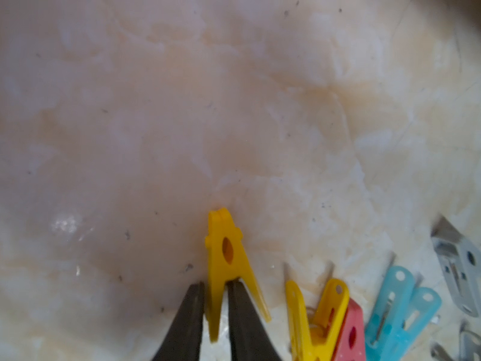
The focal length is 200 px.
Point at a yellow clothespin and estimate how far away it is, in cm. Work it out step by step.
Location: (312, 341)
Endpoints: (288, 321), (343, 319)
Size in pixels = √((343 − 288)² + (321 − 319)²) = 55 px
True size ≈ 2.7 cm
Depth = focal length × true size / size in pixels = 200 × 2.7 / 55 = 9.8 cm
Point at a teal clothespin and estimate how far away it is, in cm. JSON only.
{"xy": [407, 306], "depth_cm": 11.4}
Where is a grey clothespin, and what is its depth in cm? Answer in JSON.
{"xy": [453, 243], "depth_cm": 11.7}
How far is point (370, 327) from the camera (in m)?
0.119
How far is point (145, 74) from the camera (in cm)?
8.6
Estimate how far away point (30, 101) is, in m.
0.078
